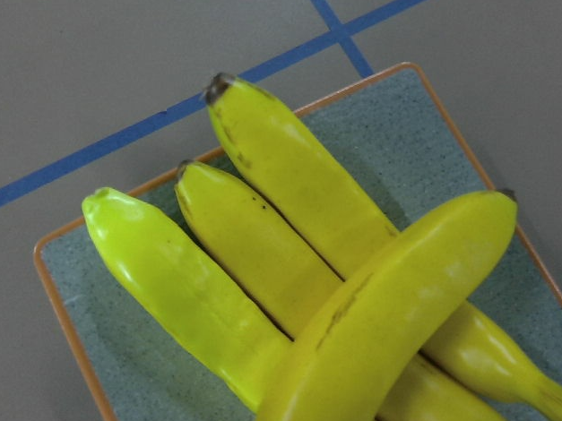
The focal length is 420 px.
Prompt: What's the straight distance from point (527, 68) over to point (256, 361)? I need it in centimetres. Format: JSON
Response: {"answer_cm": 29.2}

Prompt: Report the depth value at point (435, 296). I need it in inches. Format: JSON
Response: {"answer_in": 6.0}

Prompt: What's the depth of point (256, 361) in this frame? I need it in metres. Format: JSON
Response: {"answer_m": 0.173}

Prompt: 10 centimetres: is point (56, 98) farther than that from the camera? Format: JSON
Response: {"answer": true}

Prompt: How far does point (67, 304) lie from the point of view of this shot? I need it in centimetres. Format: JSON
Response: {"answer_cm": 17.7}

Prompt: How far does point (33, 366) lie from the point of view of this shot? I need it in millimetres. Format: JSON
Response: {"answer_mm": 227}

